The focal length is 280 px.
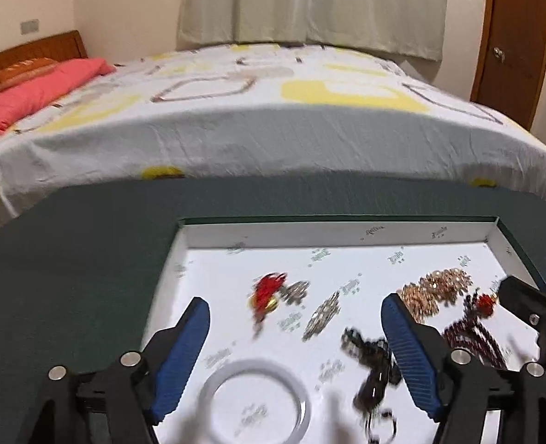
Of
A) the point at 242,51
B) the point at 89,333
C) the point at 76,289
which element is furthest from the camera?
the point at 242,51

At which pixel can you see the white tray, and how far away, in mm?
[334,232], 248 mm

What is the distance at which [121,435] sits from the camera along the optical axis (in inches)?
1.76

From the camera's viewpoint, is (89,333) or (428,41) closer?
(89,333)

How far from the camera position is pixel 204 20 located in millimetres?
1343

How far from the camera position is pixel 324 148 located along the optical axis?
40.5 centimetres

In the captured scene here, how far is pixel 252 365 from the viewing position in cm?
16.7

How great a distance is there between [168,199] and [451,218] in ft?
1.104

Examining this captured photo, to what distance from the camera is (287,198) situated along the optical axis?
0.354m

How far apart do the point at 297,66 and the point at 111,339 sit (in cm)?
80.4

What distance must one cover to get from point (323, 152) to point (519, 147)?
1.287 feet

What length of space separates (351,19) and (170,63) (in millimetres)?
1043

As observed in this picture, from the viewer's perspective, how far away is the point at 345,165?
0.411m

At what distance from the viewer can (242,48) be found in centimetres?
132.0

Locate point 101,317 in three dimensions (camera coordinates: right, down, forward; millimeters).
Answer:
(-152, 81, 205)

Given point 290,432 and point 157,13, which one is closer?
point 290,432

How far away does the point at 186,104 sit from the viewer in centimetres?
43.9

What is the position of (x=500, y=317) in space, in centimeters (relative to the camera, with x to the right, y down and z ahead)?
(19.8, 8.4, 17.9)
